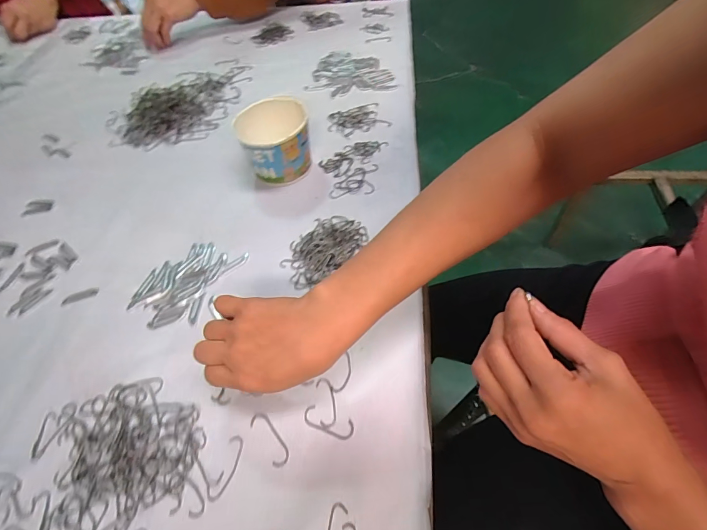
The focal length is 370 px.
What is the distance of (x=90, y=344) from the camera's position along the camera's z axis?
1.253 feet

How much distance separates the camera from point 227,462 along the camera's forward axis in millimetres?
310

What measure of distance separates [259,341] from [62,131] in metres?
0.578

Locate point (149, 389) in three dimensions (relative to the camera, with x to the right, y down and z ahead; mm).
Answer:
(-193, 118, 351)

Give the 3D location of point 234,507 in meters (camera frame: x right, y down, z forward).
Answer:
(-0.094, 0.190, 0.292)

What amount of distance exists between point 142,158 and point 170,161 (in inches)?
1.70

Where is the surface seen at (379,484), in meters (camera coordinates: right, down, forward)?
(0.020, 0.170, 0.288)

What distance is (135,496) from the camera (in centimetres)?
29.9

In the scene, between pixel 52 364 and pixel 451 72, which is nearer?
pixel 52 364

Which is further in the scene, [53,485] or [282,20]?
[282,20]

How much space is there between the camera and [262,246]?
0.435 metres

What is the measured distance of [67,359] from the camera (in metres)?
0.374

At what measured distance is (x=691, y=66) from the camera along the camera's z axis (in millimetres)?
190

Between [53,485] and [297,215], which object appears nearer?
[53,485]

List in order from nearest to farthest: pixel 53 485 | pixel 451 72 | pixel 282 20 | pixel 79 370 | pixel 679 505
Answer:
pixel 679 505
pixel 53 485
pixel 79 370
pixel 282 20
pixel 451 72

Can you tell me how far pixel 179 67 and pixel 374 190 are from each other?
49.6 cm

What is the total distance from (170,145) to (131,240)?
0.183 meters

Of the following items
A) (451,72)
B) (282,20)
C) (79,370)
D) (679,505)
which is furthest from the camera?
(451,72)

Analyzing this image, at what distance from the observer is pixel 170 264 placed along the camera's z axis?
16.97 inches

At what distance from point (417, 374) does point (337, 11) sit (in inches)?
30.10

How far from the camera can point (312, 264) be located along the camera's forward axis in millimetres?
413

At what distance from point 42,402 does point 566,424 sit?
0.437 metres

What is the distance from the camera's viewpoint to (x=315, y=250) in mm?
419
